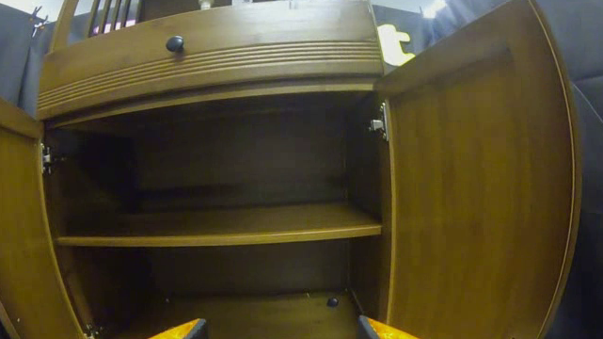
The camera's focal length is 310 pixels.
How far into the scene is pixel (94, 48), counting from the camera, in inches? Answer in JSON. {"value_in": 14.3}
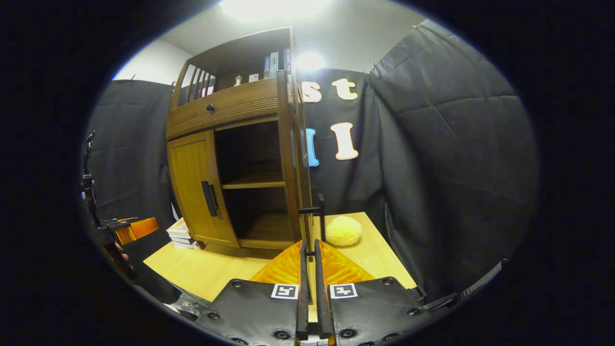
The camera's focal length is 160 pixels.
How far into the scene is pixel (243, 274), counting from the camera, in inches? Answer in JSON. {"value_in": 18.4}
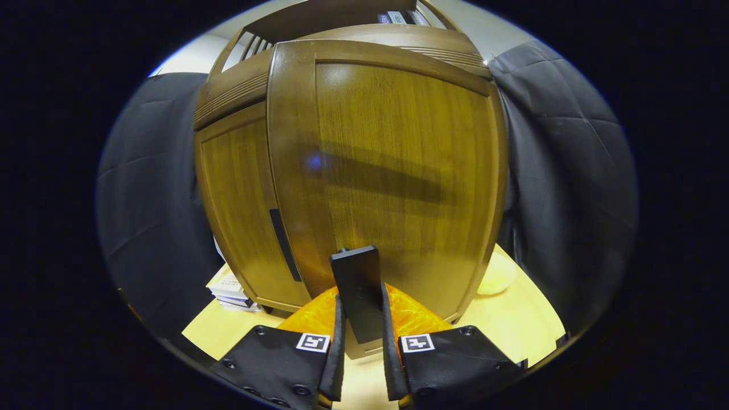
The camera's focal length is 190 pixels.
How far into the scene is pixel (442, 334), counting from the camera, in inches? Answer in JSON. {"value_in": 2.5}
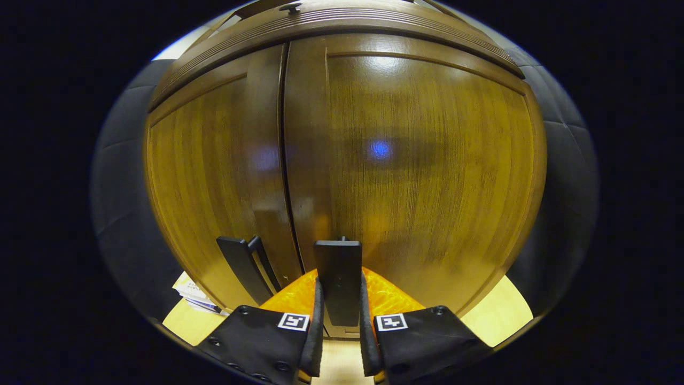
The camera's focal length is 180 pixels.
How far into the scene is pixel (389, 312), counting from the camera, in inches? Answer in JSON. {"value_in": 3.0}
